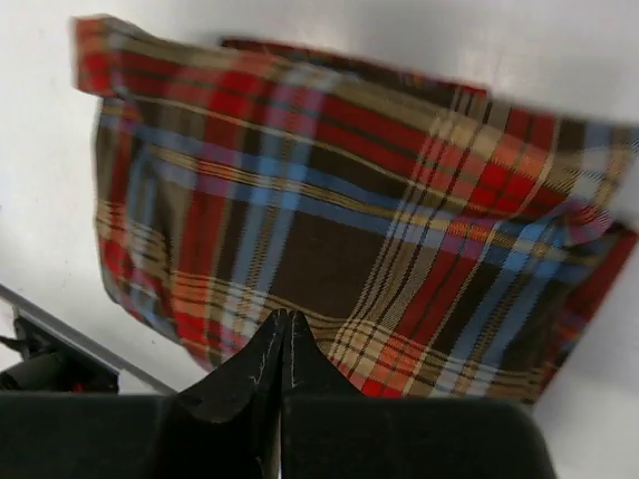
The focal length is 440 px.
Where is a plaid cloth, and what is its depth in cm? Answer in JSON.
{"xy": [426, 214], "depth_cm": 18.4}
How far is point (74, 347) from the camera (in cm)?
51.2
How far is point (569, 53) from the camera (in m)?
0.186
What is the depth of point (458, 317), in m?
0.193
